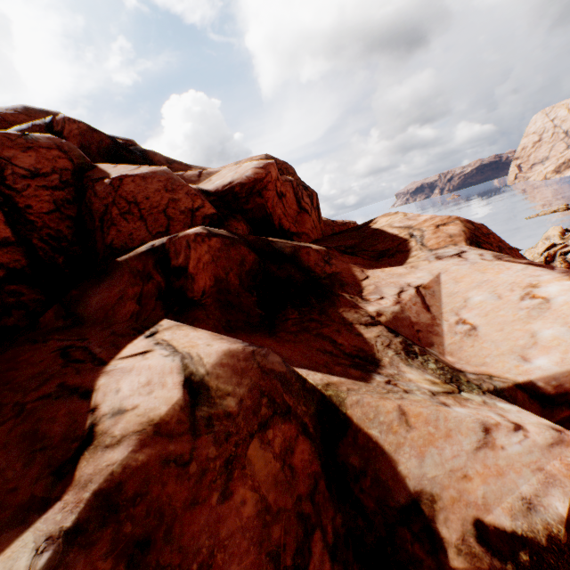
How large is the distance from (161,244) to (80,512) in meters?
6.79

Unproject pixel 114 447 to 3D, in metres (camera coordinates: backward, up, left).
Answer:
(-3.72, -2.12, 2.23)

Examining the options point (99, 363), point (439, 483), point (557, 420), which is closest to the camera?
point (439, 483)

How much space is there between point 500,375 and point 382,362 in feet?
9.96

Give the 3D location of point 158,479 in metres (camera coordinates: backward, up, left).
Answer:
(-3.60, -2.46, 1.59)

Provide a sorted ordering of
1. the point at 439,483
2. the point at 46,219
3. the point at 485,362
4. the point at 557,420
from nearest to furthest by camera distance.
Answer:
the point at 439,483 < the point at 557,420 < the point at 485,362 < the point at 46,219

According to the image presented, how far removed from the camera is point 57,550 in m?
2.75

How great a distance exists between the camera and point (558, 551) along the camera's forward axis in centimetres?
366

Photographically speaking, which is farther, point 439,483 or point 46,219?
point 46,219

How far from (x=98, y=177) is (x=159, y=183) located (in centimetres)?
292

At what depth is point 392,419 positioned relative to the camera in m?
5.32

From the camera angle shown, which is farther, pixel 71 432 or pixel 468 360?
pixel 468 360

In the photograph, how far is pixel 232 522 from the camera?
3.71m

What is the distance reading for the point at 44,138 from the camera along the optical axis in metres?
13.4

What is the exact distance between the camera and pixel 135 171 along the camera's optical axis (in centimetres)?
1322

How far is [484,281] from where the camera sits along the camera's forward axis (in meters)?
10.0

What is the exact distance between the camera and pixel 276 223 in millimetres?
16969

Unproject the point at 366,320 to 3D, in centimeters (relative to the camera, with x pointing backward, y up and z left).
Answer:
(-920, -114, -263)

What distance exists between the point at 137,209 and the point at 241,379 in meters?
10.1

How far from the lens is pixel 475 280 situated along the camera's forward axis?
10273 mm

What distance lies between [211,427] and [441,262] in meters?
11.3

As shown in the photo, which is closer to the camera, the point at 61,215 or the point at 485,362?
the point at 485,362

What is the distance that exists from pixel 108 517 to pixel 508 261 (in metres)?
13.2
